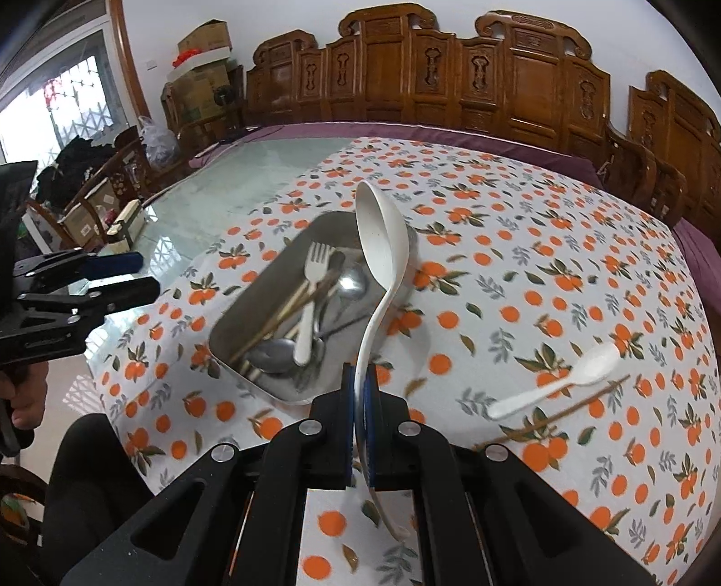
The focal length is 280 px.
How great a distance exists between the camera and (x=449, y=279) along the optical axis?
11.62 inches

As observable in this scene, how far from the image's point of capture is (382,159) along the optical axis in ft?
1.793

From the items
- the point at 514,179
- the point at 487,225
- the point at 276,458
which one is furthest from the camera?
the point at 514,179

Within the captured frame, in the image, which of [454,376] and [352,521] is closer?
[352,521]

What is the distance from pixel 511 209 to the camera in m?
0.378

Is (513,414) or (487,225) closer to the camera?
(513,414)

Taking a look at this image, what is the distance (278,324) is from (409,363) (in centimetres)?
13.7

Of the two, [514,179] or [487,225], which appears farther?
[514,179]

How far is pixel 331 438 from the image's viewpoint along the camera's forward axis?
3.02 inches

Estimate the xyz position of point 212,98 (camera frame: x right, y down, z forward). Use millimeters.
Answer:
(-988, -1320, 1347)

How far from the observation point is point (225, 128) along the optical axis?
1.493 metres

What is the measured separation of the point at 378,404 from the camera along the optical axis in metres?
0.092

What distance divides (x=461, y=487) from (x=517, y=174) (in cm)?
58.3

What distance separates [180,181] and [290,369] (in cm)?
81.6

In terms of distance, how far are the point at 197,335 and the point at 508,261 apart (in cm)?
37.9

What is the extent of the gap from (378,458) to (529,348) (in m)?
0.220

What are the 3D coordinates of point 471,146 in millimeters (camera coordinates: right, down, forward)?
(411, -545, 880)

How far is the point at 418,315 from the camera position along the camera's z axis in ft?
0.881

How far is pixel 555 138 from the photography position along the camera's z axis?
2.691ft

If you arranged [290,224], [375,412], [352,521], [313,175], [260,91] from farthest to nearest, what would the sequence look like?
1. [260,91]
2. [313,175]
3. [290,224]
4. [352,521]
5. [375,412]

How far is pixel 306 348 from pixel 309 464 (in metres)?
0.175

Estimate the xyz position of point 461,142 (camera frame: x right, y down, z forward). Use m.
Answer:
(0.380, -0.570, 0.900)

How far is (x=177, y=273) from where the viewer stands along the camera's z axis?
383 mm
